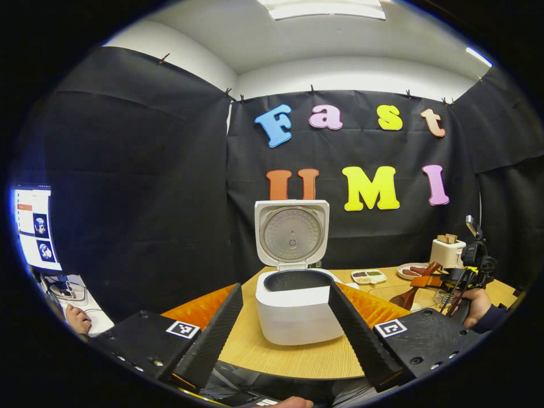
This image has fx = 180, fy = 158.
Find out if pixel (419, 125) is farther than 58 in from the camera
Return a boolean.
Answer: false
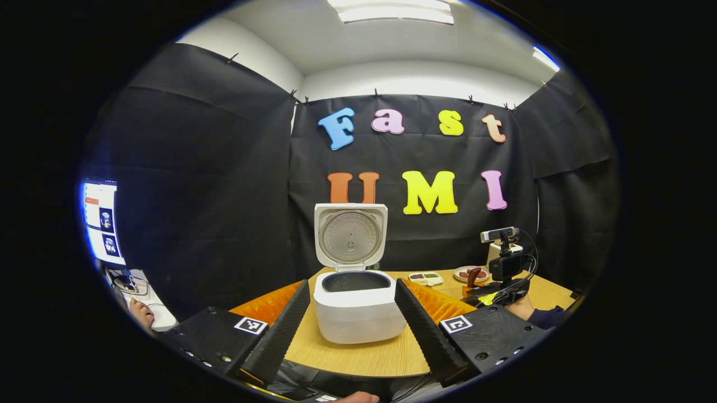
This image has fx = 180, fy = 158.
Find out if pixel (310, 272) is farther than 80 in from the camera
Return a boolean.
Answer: false
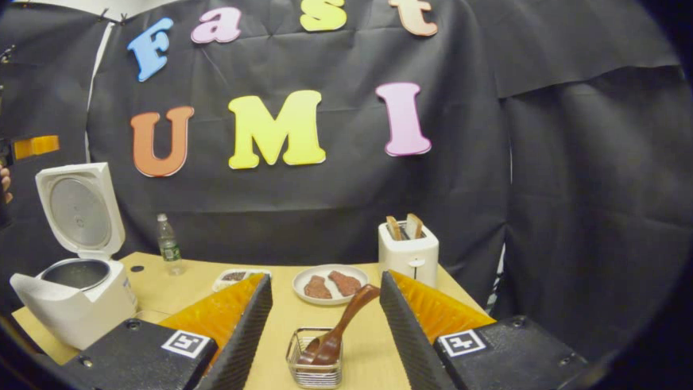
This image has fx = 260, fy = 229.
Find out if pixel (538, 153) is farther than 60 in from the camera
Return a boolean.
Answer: false
